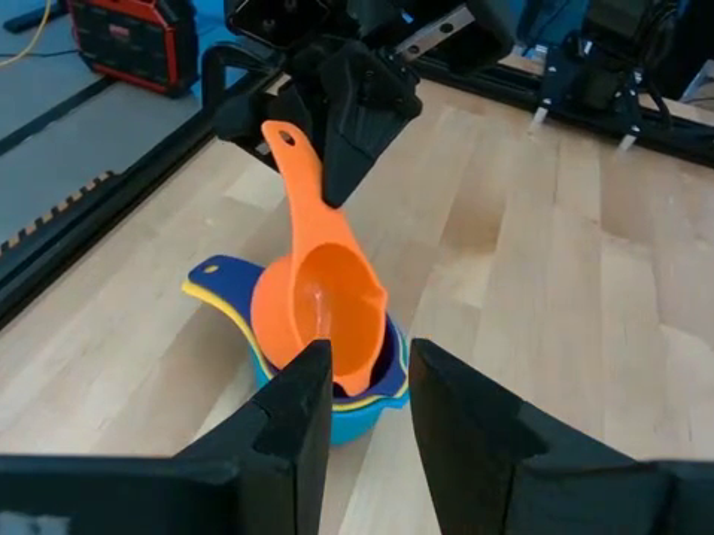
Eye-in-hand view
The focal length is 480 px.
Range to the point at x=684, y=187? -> 0.572 metres.
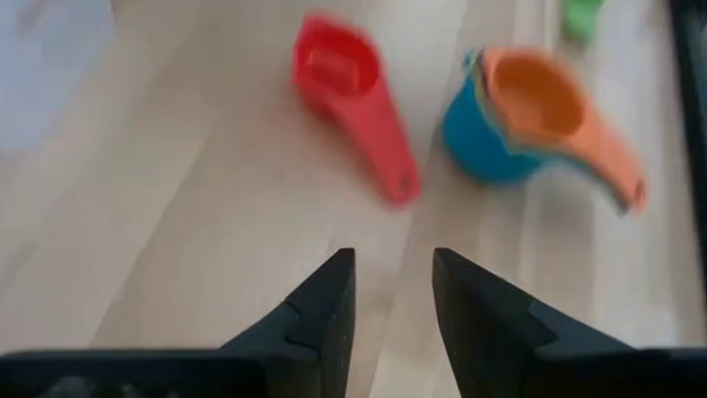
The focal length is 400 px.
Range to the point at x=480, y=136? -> 0.255 metres.
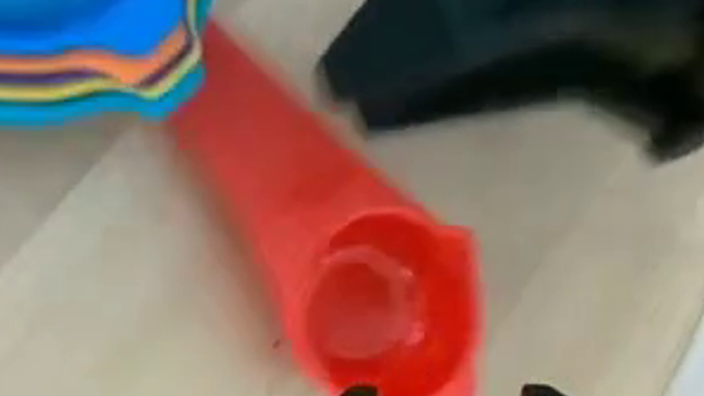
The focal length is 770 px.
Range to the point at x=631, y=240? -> 0.306 metres.
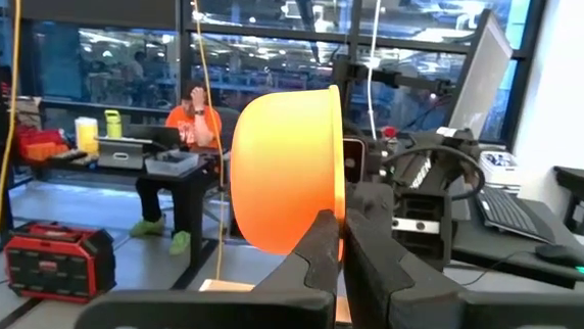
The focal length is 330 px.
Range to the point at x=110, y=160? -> 1.752 metres.
